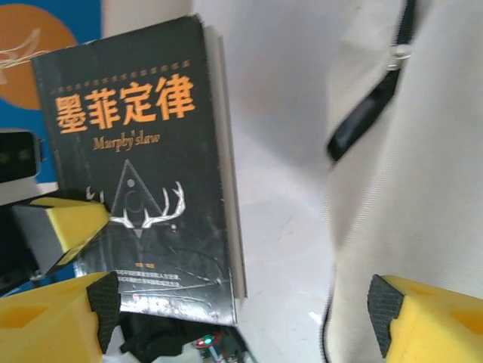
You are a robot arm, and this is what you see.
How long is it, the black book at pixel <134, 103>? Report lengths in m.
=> I make the black book at pixel <134, 103> about 0.205 metres.
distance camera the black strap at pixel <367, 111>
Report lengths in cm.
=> It's about 20.9 centimetres away.
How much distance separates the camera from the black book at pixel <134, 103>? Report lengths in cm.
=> 20.2 centimetres from the camera.
